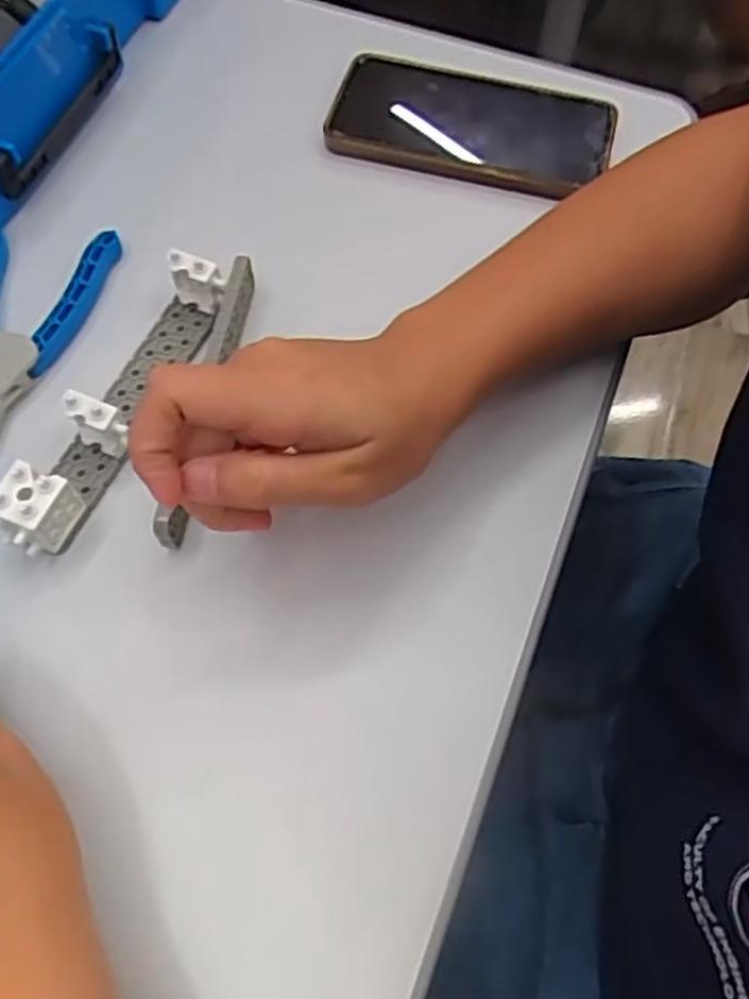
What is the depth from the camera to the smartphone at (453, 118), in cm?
44.4
